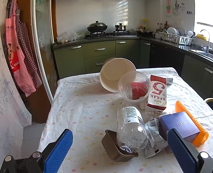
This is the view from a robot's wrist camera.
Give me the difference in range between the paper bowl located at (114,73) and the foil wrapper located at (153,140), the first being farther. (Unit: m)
Around 0.208 m, I think.
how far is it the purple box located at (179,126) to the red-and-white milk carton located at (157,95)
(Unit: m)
Estimated: 0.104 m.
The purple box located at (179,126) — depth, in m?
It's about 0.204 m away.
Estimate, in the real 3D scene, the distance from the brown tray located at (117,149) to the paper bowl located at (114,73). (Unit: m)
Around 0.287 m, point to point.
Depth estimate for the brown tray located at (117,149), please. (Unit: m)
0.178 m, roughly.
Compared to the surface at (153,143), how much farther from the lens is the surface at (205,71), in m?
The surface at (205,71) is farther by 0.488 m.
